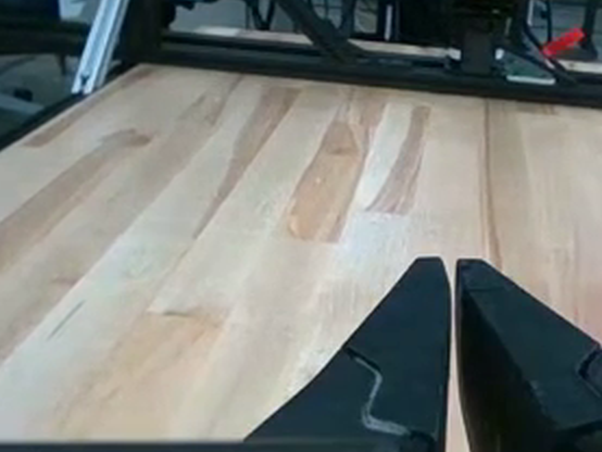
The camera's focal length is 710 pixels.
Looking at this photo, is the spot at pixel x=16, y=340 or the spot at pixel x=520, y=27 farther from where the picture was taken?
spot at pixel x=520, y=27
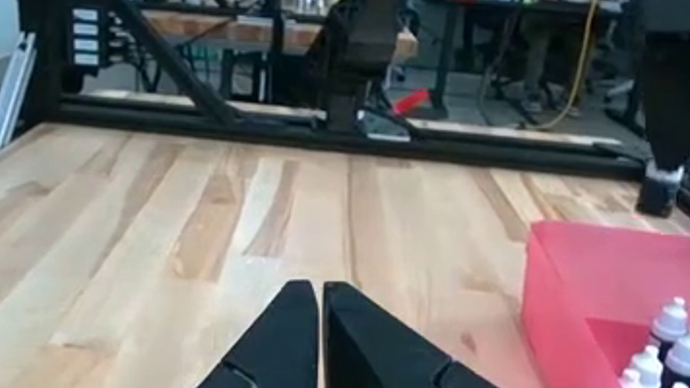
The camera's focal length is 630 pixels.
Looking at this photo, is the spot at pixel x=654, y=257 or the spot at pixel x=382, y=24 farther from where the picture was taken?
spot at pixel x=382, y=24
